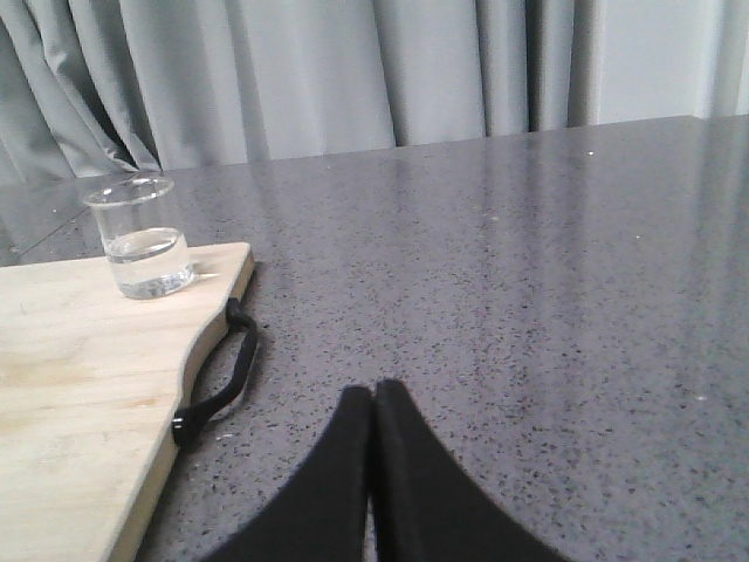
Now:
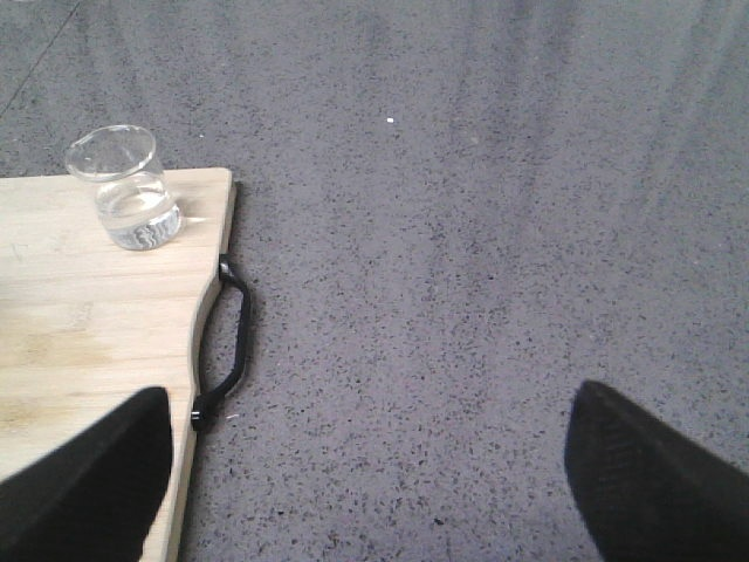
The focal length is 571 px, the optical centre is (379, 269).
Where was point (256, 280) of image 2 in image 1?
[267, 325]
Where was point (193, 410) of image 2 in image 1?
[176, 416]
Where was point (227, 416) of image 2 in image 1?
[218, 436]
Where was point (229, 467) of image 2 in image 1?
[213, 484]
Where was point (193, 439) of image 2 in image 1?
[173, 451]
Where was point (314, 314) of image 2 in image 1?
[327, 346]
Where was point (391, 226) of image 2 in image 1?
[412, 278]
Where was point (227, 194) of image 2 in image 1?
[244, 258]
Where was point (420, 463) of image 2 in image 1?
hidden
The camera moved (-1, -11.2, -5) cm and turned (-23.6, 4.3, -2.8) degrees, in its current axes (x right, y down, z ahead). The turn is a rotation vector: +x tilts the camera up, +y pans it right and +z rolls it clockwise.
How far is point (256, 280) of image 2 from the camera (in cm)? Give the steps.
Match in image 1: (267, 325)
Lens distortion: small
Without the rotation = (267, 325) rotated by (23.6, -4.3, 2.8) degrees = (218, 75)
Disparity in y = 75 − 280 = -205 px
Pixels from centre = 75 − 269 = -194 px
Depth = (focal length × move down − pixels from centre × move ahead) ÷ disparity = (571 × (-11.2) − (-194) × (-5)) ÷ (-205) = (-6395.2 − 970) ÷ (-205) = -7365.2 ÷ (-205) = 35.9 cm
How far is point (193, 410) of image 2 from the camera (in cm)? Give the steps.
Match in image 1: (176, 416)
Lens distortion: small
Without the rotation = (176, 416) rotated by (23.6, -4.3, 2.8) degrees = (128, 166)
Disparity in y = 166 − 410 = -244 px
Pixels from centre = 166 − 269 = -103 px
Depth = (focal length × move down − pixels from centre × move ahead) ÷ disparity = (571 × (-11.2) − (-103) × (-5)) ÷ (-244) = (-6395.2 − 515) ÷ (-244) = -6910.2 ÷ (-244) = 28.3 cm
